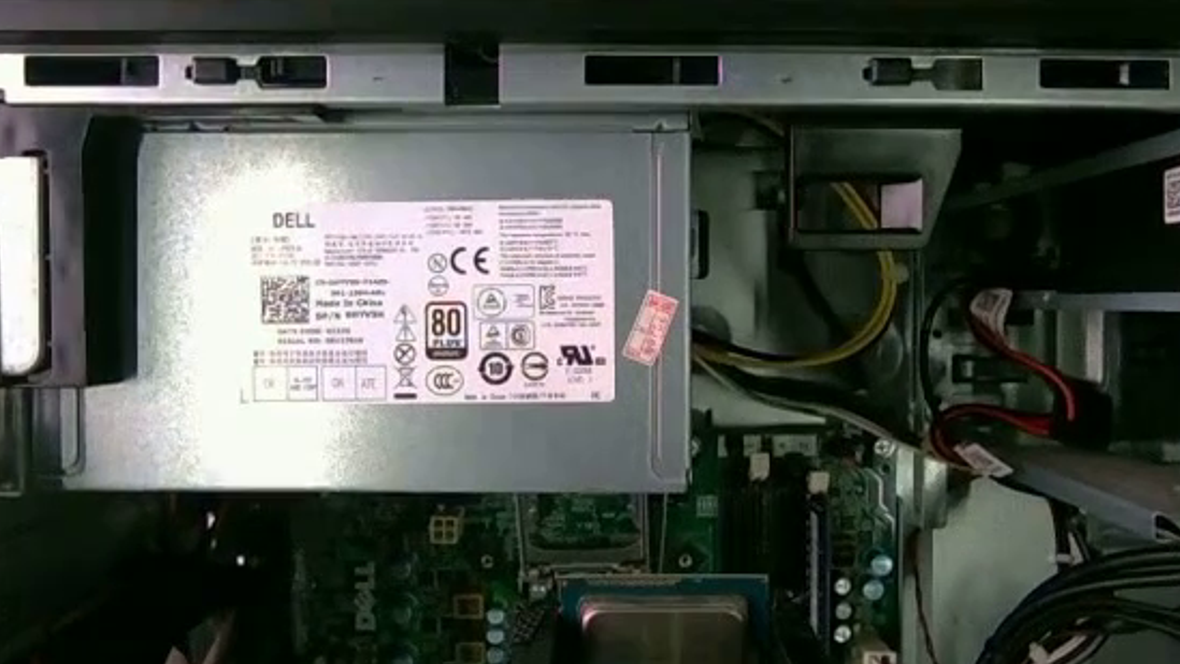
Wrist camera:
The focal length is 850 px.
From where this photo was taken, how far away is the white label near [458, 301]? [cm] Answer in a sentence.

Judging by eye, the white label near [458, 301] is 17.9 cm from the camera.

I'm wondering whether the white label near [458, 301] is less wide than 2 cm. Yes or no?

No

